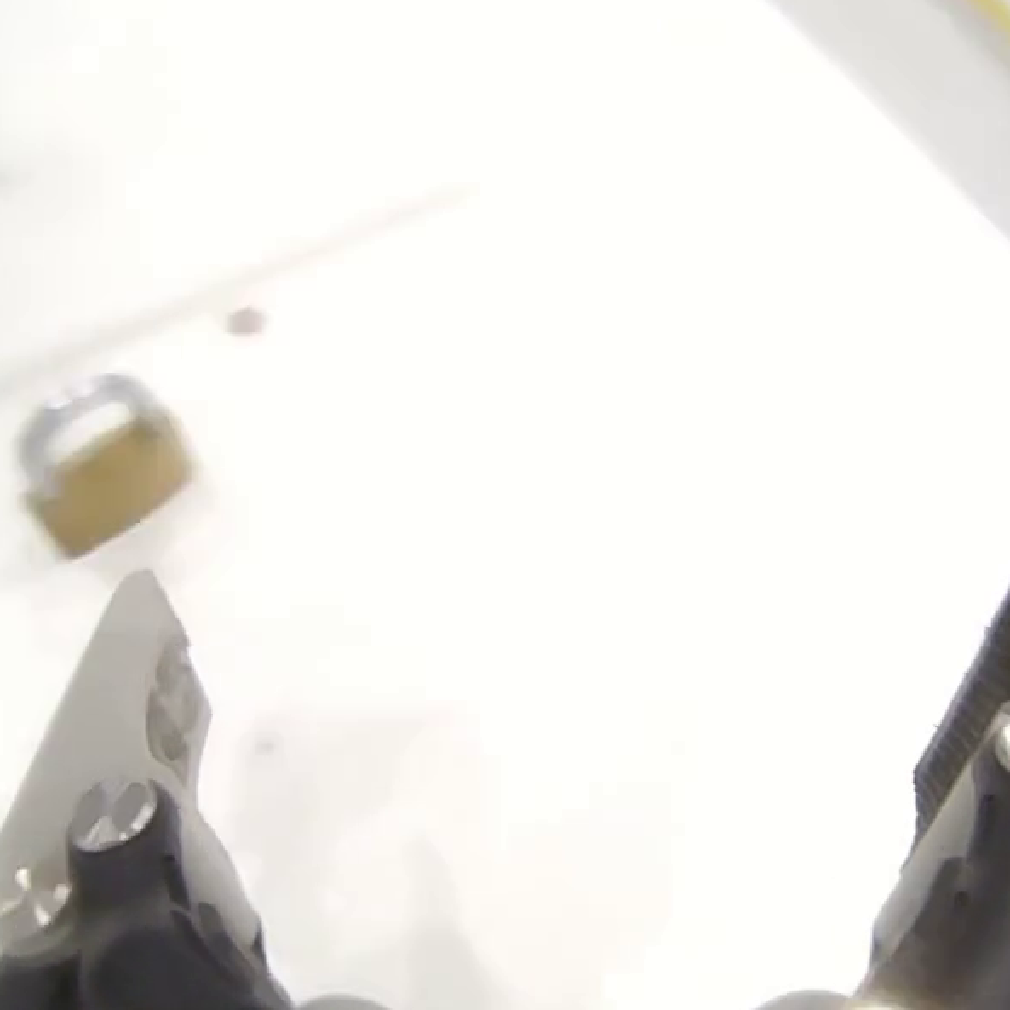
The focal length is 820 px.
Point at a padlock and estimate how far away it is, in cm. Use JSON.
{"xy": [104, 465], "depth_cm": 22.1}
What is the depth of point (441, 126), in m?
0.345
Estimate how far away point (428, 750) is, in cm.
24.7
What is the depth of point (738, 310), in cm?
35.3
